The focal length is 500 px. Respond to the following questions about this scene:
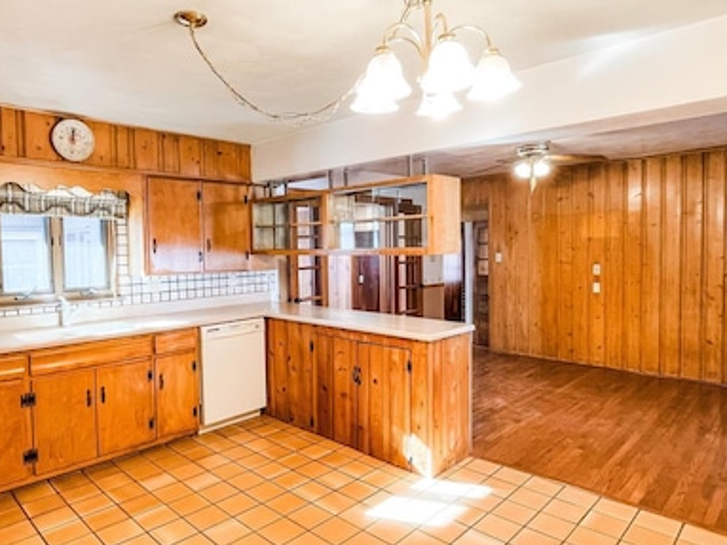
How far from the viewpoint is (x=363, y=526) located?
8.84 feet

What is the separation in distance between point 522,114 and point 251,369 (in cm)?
290

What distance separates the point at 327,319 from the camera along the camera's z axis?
3979 millimetres

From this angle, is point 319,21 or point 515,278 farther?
point 515,278

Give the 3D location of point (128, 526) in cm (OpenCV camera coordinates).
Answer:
(-129, 139, 266)

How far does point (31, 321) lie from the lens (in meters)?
3.60

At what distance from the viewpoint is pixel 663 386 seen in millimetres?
5308

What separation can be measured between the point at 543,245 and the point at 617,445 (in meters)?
3.16

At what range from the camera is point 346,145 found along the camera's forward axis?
13.3 feet

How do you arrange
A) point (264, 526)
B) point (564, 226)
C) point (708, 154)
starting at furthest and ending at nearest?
point (564, 226)
point (708, 154)
point (264, 526)

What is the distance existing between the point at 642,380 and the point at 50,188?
5904 mm

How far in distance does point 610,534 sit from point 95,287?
3.94m

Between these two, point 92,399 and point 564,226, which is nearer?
point 92,399

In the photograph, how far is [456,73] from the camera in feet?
5.84

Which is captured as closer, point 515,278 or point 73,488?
point 73,488

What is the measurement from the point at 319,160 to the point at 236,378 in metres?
1.99

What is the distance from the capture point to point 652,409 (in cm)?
461

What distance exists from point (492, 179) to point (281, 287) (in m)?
3.33

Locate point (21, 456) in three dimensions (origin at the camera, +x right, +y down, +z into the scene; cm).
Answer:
(-213, 114, 299)

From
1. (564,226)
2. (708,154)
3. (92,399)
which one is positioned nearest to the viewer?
(92,399)

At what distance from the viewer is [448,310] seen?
7948 mm

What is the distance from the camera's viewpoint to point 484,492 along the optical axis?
3080 millimetres

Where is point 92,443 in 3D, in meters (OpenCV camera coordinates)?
(-1.85, 1.16, 3.29)
